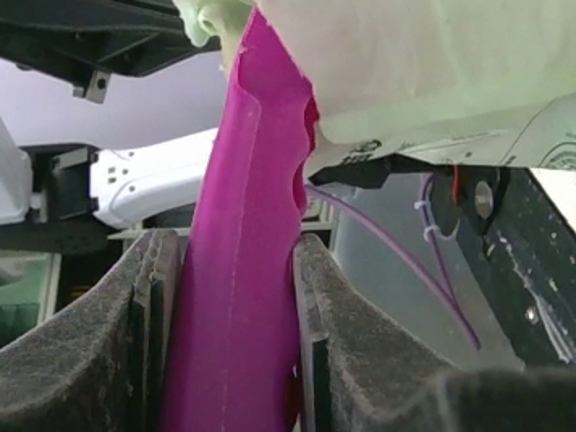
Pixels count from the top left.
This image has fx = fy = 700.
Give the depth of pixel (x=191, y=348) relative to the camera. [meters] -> 0.114
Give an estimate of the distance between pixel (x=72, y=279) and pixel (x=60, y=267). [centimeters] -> 8.3
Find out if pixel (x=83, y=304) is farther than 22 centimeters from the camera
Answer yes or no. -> no
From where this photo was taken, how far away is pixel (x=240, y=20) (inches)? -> 8.3
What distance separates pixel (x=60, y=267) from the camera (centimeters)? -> 272.7
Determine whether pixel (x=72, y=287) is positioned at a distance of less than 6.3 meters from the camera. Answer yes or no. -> yes
